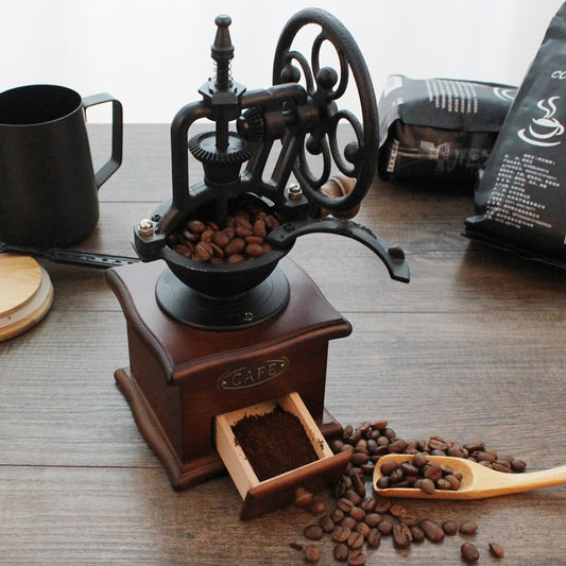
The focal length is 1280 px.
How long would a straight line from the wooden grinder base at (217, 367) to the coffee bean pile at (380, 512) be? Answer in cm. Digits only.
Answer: 12.4
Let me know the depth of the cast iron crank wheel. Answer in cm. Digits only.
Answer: 70.3
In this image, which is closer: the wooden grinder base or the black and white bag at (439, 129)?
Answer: wooden grinder base
